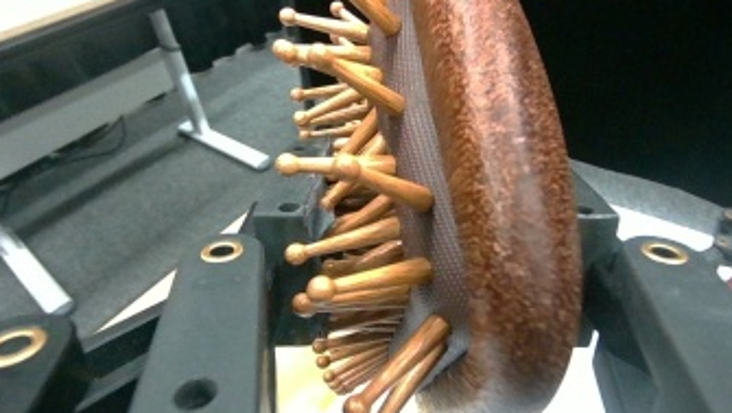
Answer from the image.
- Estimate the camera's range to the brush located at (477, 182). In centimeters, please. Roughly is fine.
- 7 cm or so.
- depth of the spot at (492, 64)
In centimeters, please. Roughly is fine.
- I'd estimate 7 cm.
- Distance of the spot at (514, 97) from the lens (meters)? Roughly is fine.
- The depth is 0.07 m.
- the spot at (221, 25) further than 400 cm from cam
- No
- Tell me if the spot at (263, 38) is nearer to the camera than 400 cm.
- Yes
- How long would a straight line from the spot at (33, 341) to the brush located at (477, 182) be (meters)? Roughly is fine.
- About 0.06 m.
